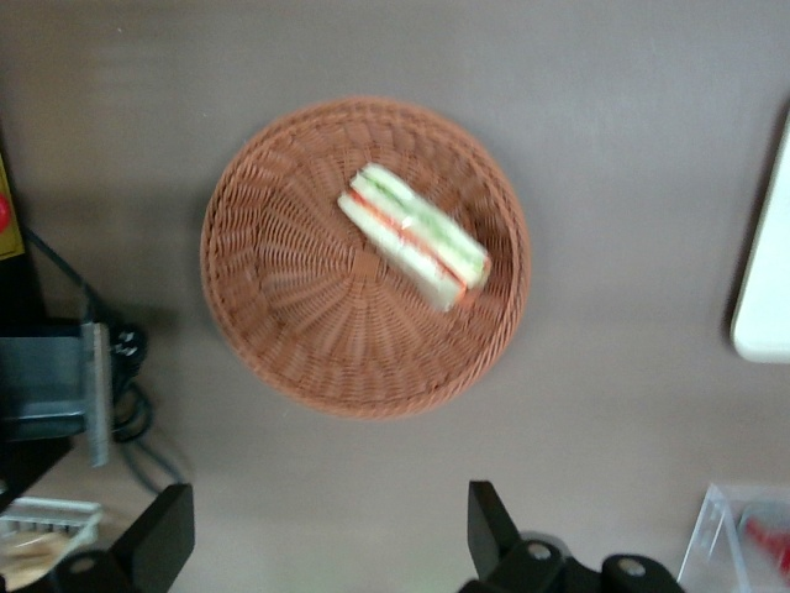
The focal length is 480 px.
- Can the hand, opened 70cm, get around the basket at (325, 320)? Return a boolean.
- True
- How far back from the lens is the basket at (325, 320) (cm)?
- 48.0cm.
